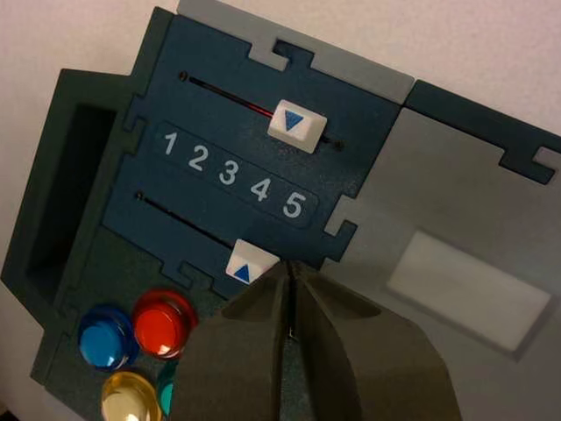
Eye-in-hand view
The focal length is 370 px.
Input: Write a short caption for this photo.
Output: Gripper over a board with sliders and buttons
Input: Give me the range from the camera to the surface at (251, 168). Round it.
Output: 15 centimeters, roughly.
Input: The bottom slider at (252, 260) is how far from the camera? Round it.
Output: 15 centimeters.
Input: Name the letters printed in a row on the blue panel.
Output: They're numbers, 1 to 5, not letters.
Input: Give me the range from the camera to the surface at (415, 332). Round it.
Output: 8 centimeters or so.
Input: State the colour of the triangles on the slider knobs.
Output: Blue
